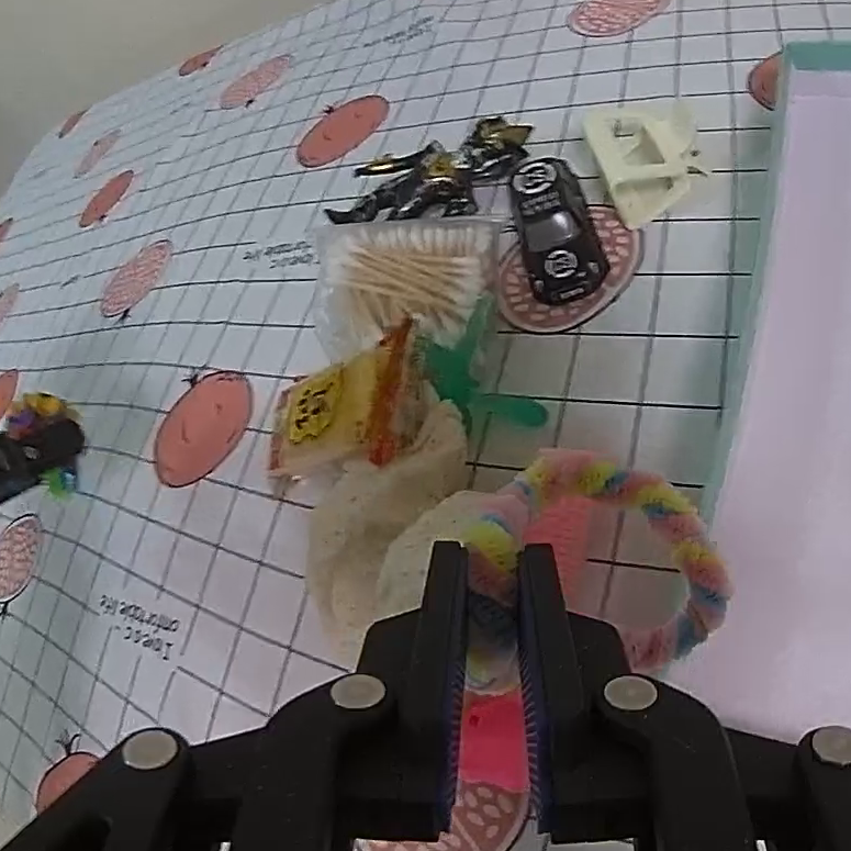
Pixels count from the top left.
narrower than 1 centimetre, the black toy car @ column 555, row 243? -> No
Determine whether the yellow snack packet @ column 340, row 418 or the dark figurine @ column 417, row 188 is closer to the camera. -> yellow snack packet
